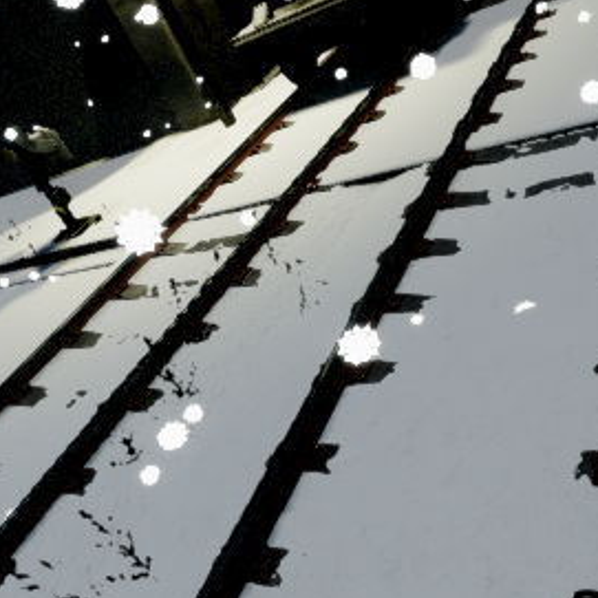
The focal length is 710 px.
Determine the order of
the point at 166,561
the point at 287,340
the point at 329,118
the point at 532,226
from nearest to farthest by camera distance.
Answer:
the point at 166,561 → the point at 532,226 → the point at 287,340 → the point at 329,118

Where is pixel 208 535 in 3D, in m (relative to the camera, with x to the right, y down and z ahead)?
(-0.57, 1.49, 4.47)

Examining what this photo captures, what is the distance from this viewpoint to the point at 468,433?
4178mm

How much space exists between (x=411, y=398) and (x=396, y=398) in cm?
11

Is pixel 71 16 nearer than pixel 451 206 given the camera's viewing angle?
No

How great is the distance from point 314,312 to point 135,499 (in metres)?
2.13

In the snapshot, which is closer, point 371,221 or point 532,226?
point 532,226

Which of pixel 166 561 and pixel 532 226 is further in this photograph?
pixel 532 226

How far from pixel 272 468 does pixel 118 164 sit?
11950 mm

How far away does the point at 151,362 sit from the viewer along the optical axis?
21.5 feet

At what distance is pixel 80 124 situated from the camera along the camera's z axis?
15684 millimetres

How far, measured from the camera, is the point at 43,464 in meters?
6.34

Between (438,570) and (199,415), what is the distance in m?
2.37

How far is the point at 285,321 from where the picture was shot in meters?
6.46

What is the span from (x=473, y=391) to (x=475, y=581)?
4.38 feet

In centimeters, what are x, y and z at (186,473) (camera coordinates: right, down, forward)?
(-84, 130, 526)

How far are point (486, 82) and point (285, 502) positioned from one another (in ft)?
18.7

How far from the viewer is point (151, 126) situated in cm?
1512

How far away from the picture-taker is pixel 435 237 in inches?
244

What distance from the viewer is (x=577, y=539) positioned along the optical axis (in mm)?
3312

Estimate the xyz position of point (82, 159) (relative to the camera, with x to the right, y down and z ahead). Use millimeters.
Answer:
(-5150, -3304, 16736)

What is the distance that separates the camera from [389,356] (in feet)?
17.0

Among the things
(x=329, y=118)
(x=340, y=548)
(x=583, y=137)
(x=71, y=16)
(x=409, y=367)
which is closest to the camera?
(x=340, y=548)
